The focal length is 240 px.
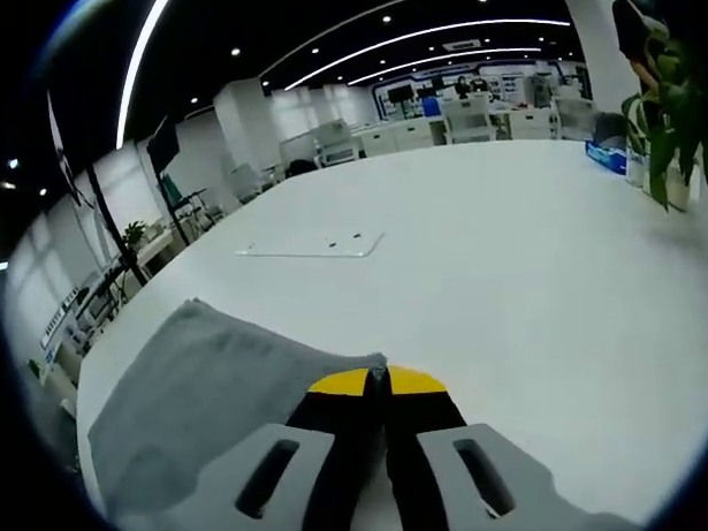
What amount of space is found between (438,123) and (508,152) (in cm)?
211.7

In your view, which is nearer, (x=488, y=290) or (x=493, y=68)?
(x=488, y=290)

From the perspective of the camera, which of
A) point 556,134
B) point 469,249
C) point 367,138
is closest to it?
point 469,249

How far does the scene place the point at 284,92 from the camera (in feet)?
15.183

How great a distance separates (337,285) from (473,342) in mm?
146

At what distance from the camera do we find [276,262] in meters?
0.346

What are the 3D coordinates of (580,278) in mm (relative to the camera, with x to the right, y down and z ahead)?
(186, 12, 136)

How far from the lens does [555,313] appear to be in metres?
0.127

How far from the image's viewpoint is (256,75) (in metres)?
3.418

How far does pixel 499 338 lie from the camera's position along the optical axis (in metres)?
0.136

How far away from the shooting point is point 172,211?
1504 mm

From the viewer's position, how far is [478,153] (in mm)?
512

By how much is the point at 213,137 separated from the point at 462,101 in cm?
460.9

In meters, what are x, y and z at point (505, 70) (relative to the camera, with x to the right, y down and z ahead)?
(3.612, -4.778, 3.616)

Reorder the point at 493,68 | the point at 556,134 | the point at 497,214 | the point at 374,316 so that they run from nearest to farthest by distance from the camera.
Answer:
the point at 374,316
the point at 497,214
the point at 556,134
the point at 493,68

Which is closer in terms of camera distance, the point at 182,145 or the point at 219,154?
the point at 182,145

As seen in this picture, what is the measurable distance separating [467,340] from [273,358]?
15.4 centimetres

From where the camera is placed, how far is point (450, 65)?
13.935ft

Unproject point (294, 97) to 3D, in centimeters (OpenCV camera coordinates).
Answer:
(-154.2, -408.1, 481.3)

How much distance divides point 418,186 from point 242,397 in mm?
420

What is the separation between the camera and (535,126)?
1.475m

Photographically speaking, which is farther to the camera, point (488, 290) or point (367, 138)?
point (367, 138)

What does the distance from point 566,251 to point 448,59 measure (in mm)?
6863
